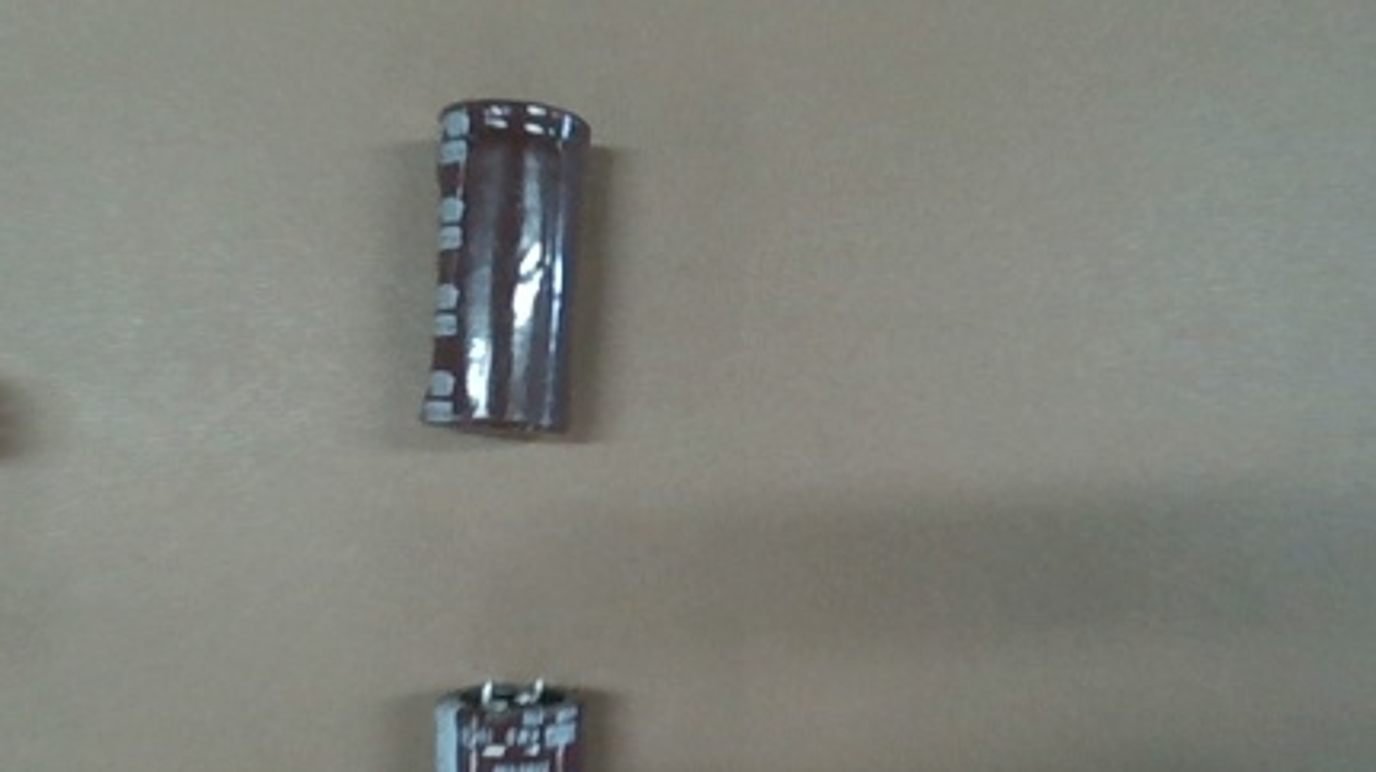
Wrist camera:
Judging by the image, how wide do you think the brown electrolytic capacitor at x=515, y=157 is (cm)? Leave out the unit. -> 2.5
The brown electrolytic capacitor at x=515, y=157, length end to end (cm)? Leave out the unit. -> 6.1
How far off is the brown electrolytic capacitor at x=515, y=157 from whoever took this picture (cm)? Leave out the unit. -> 22.9
